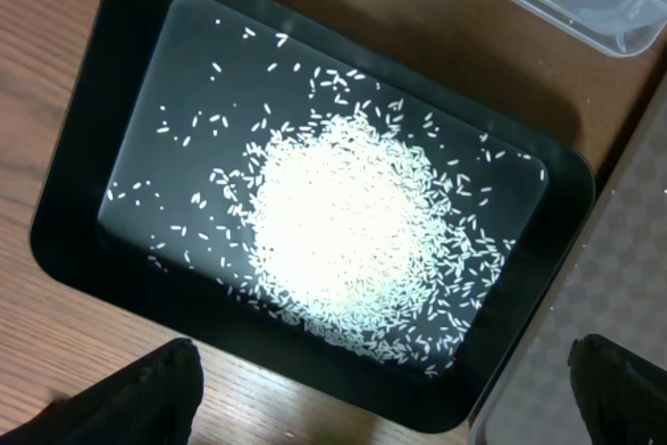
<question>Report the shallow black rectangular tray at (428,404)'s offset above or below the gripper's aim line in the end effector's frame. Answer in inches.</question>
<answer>down by 6.5 inches</answer>
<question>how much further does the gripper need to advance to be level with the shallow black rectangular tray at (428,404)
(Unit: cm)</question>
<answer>12.3 centimetres</answer>
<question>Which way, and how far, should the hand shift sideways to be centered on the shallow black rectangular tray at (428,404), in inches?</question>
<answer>right by 1.2 inches</answer>
